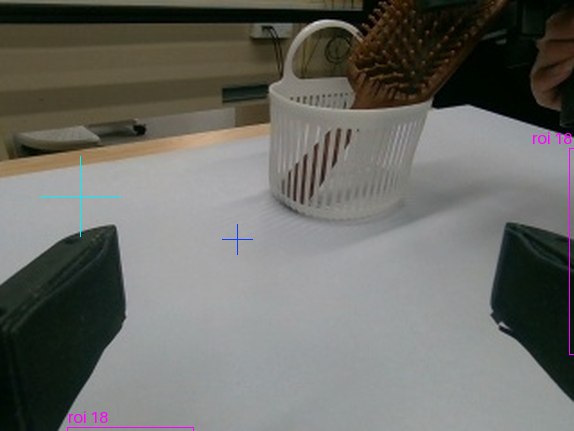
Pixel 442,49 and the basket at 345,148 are 106 mm apart.
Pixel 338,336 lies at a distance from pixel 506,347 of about 93 mm.
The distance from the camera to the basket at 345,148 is 280 mm.
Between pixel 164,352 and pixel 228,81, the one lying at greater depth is pixel 228,81.
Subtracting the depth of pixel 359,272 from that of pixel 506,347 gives -47 mm.
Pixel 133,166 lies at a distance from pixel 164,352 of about 240 mm.
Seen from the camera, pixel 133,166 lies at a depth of 381 mm.
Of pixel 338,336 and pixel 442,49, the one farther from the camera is pixel 442,49.
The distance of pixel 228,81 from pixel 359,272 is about 1392 mm.
